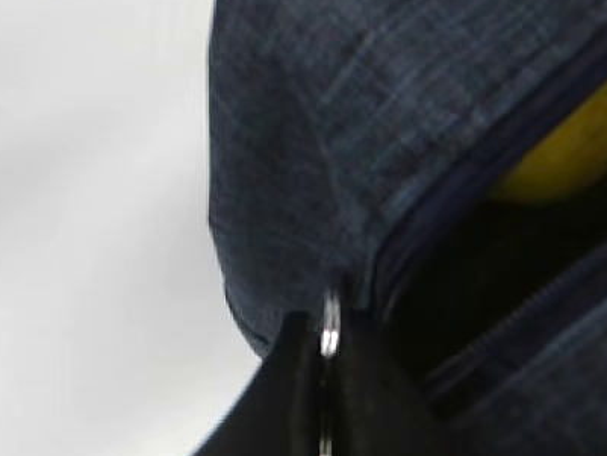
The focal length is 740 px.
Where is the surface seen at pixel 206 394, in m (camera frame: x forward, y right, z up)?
(0.274, -0.035, -0.060)

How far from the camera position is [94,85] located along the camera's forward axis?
1.144 feet

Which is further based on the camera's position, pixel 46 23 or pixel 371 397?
pixel 46 23

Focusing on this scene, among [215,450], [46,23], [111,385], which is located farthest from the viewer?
[46,23]

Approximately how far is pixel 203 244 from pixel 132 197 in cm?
4.0

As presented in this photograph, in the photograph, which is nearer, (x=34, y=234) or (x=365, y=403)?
(x=365, y=403)

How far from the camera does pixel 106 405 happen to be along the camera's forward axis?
0.911 ft

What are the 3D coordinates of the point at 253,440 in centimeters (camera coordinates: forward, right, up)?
(8.2, -0.5, -2.3)

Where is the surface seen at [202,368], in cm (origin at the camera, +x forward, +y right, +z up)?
(27.8, -3.7, -5.2)

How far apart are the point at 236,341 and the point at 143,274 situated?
1.94 inches

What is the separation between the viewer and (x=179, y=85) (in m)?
0.342

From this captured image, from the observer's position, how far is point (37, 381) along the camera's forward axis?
11.24 inches

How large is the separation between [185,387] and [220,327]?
25mm

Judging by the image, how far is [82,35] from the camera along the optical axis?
0.364m

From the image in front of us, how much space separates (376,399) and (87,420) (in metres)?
0.212

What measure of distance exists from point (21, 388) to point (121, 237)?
0.068m

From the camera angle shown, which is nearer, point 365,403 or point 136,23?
point 365,403

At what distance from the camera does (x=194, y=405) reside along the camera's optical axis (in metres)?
0.273

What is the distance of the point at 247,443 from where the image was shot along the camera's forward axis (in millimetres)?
82

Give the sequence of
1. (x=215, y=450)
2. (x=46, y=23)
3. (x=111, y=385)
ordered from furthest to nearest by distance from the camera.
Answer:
(x=46, y=23) → (x=111, y=385) → (x=215, y=450)

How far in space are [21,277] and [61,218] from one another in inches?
1.13

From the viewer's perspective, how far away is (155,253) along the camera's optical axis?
0.303 metres

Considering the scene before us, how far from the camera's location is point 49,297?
0.986 ft
